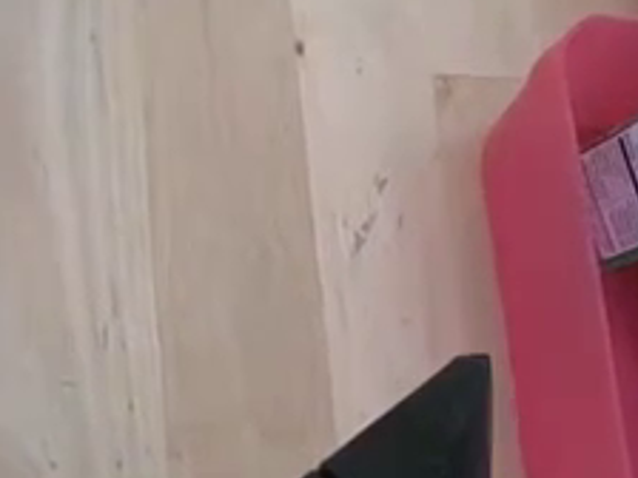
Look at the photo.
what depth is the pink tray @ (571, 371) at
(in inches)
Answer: Approximately 9.9 inches.
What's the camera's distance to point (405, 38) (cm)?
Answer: Approximately 31.3 centimetres.
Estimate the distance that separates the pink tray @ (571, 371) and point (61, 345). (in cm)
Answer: Approximately 13.5 centimetres.
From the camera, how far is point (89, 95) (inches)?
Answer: Approximately 10.9 inches.
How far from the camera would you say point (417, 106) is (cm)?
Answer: Approximately 30.8 centimetres.
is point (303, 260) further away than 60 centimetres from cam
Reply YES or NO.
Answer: NO.
